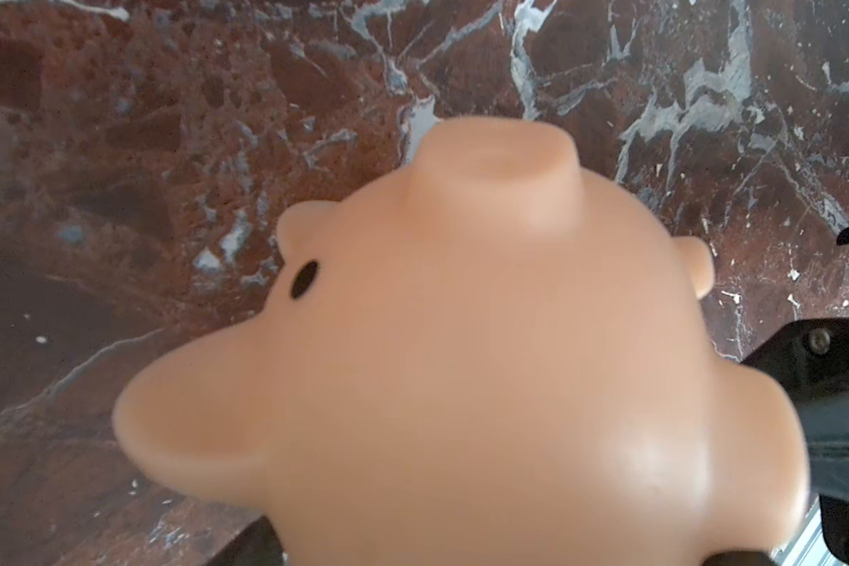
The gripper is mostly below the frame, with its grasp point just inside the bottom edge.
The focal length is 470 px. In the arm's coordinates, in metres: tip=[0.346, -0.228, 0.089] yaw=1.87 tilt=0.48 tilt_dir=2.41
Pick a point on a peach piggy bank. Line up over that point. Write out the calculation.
Peach piggy bank: at (473, 402)
Spot straight below the gripper: (488, 541)
Gap right in the image: about -0.011 m
Gap up in the image: about 0.040 m
Image right, in the arm's axes = (cos(yaw), sin(yaw)) = (cos(1.87), sin(1.87)) = (-0.295, 0.956)
Image up, in the arm's axes = (-sin(yaw), cos(yaw)) = (-0.956, -0.295)
Move = gap right * image right + gap up * image up = -0.011 * (-0.295, 0.956) + 0.040 * (-0.956, -0.295) = (-0.035, -0.022) m
Target = tip + move = (0.346, -0.228) + (-0.035, -0.022) = (0.311, -0.250) m
Length of the move = sqrt((-0.035)^2 + (-0.022)^2) = 0.041 m
Lined up before moving (within 0.02 m)? 0.041 >= 0.02, so no
